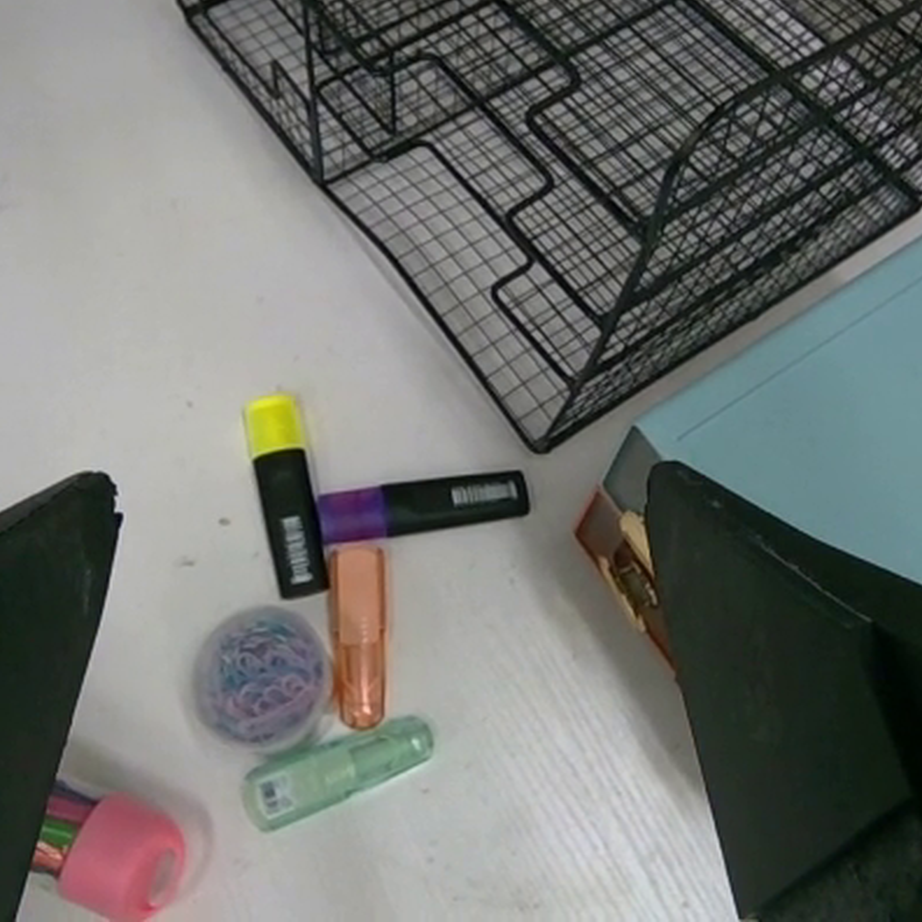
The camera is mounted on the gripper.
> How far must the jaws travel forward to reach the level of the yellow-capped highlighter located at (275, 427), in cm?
Something like 19.9 centimetres.
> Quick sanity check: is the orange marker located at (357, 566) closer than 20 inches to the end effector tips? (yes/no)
yes
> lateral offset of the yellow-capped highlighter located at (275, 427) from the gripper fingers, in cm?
Just about 6.4 centimetres left.
